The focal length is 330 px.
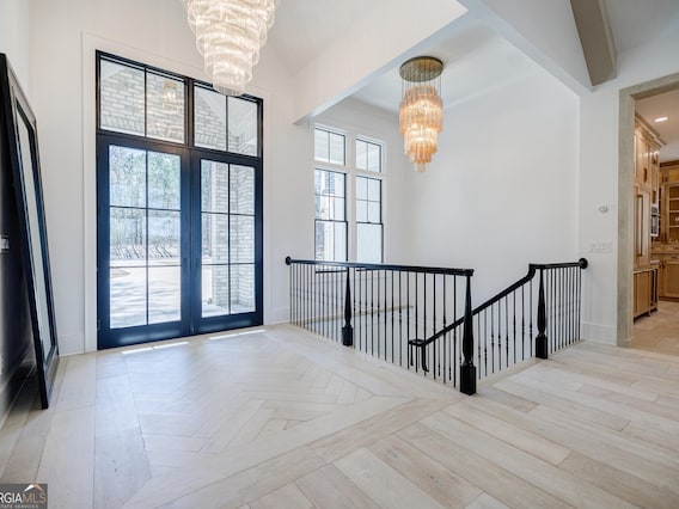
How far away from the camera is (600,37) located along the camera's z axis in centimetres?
348

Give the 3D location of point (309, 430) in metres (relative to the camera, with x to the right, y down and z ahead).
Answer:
(-0.18, 1.07, 2.04)

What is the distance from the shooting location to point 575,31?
11.7 feet

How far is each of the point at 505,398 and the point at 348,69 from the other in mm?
3784

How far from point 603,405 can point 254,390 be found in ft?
8.39

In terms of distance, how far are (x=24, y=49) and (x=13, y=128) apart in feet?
4.82

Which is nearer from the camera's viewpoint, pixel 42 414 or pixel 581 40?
pixel 42 414

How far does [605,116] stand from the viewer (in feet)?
12.2

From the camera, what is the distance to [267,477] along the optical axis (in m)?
1.63

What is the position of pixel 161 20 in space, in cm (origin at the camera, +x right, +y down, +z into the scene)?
(-210, -277, 406)

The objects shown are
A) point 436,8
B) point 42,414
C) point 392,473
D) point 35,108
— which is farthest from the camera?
point 35,108

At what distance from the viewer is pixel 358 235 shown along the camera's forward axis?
20.0 ft

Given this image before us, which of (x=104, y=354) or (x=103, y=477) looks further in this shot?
(x=104, y=354)

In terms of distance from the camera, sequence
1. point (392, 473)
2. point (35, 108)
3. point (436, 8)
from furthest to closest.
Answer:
point (35, 108), point (436, 8), point (392, 473)

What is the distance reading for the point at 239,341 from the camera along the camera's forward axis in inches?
159

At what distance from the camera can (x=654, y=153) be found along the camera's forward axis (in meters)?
5.31

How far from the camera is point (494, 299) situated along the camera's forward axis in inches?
143

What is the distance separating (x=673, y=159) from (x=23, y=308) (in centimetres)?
1114

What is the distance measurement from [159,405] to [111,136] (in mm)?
2984

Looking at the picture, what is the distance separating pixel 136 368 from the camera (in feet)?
10.4

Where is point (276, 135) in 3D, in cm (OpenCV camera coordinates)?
(-90, -173, 490)

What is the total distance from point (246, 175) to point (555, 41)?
389 centimetres
